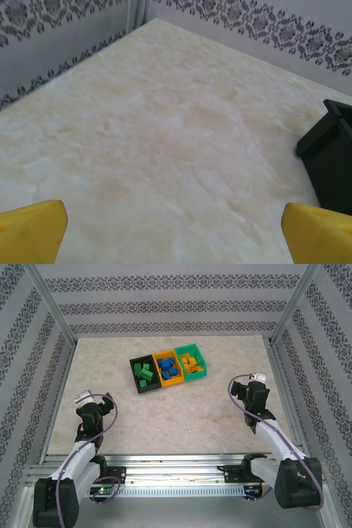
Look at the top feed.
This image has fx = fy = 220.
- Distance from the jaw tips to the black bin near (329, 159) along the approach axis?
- Something like 14.9 centimeters.
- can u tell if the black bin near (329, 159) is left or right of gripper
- right
